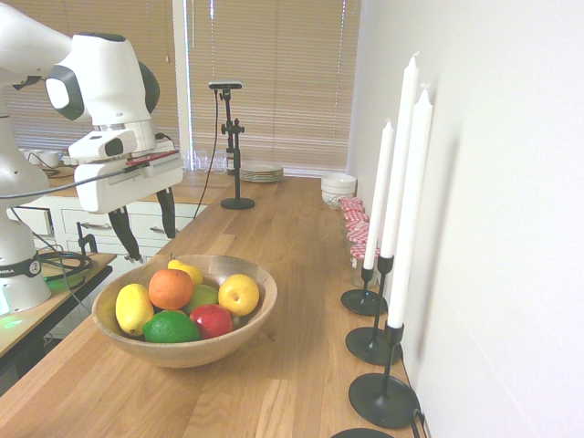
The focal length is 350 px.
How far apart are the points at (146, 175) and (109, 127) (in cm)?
9.8
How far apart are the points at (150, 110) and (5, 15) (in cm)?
29.8
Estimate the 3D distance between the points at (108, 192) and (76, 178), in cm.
4.6
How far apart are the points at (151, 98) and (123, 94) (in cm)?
12.9
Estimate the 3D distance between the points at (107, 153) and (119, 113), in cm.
6.7
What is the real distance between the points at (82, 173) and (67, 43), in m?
0.343
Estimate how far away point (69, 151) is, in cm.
51.8
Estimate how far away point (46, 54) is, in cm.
67.0
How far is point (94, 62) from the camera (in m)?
0.502
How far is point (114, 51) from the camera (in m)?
0.508
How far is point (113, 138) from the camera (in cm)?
52.2
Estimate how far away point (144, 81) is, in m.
0.633
